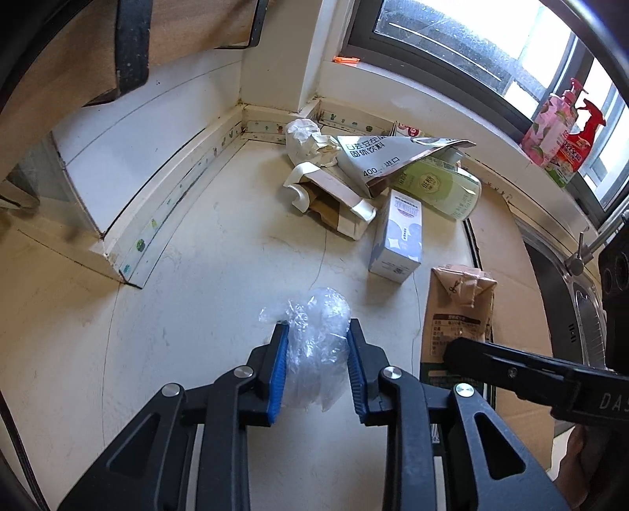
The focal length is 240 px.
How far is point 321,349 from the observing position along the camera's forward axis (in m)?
0.102

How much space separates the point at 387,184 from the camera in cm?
25.0

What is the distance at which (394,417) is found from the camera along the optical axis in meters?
0.062

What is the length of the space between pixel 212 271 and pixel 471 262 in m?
0.279

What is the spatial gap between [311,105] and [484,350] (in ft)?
1.231

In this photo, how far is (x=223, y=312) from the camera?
0.170 m

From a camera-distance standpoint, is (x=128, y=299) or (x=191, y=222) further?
(x=191, y=222)

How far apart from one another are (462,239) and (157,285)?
13.33 inches

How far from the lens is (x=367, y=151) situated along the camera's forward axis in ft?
0.854

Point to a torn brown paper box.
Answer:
(334, 201)

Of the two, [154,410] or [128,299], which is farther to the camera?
[128,299]

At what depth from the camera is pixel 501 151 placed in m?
0.330

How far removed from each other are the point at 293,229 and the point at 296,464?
0.636ft

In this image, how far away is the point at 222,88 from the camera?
0.224m

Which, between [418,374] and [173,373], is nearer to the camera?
[173,373]

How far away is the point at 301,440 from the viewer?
131mm

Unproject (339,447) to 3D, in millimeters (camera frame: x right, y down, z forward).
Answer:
(17, 122, 131)

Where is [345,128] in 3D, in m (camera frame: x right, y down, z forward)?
(0.054, -0.236, 0.371)

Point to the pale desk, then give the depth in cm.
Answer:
(189, 307), 16.6 cm
